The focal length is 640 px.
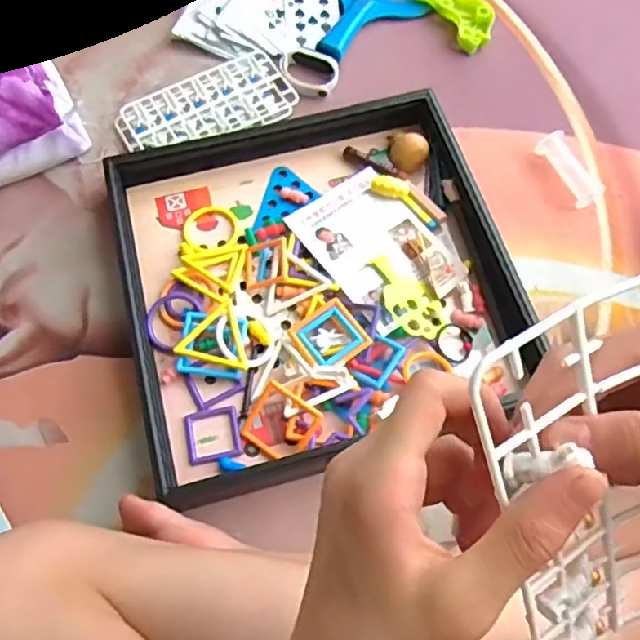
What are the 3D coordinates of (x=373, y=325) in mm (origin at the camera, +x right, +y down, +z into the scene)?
(42, 4, 500)

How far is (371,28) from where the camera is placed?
2.134 ft

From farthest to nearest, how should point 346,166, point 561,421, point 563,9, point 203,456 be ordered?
point 563,9 → point 346,166 → point 203,456 → point 561,421

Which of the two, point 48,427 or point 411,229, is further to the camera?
point 411,229

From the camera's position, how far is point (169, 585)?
1.049 feet

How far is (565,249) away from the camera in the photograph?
1.792 ft

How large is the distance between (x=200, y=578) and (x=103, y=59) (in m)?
0.52

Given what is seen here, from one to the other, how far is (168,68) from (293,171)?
7.03 inches

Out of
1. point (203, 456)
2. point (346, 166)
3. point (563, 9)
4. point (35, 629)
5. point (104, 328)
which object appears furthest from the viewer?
point (563, 9)

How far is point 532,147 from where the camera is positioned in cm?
58.2

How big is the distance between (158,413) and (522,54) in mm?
492

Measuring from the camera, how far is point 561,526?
0.608 ft

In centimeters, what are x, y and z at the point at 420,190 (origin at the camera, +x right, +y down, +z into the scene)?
(8.9, -11.4, 56.2)

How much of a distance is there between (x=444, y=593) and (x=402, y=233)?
0.38 meters

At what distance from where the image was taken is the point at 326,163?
0.58 m

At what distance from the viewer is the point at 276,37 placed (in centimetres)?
63.3

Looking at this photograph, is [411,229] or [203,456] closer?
[203,456]

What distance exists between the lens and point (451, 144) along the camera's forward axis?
1.803 ft

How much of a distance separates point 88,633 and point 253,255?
1.043 feet

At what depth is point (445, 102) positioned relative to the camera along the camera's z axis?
62.5 cm

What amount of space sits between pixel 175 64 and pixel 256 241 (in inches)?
9.04

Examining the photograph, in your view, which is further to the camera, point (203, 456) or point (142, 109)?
point (142, 109)

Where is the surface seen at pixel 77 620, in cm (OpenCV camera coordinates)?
(-11.2, 13.8, 29.3)
